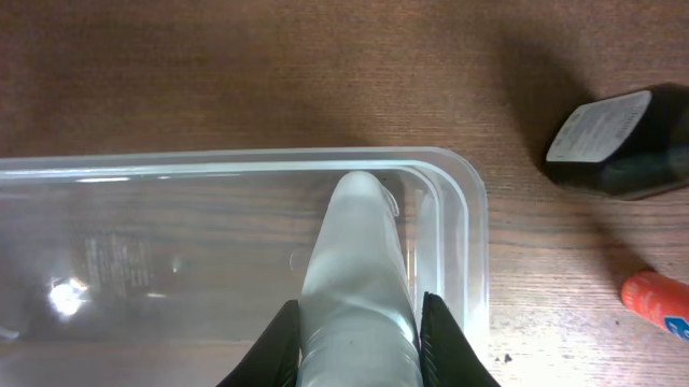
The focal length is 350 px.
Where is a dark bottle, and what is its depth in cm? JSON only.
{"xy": [618, 149], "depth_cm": 14.4}
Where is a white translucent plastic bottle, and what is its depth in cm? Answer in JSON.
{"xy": [357, 316], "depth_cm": 8.0}
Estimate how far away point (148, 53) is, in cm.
21.3
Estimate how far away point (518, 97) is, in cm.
20.4
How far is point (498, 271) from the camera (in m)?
0.216
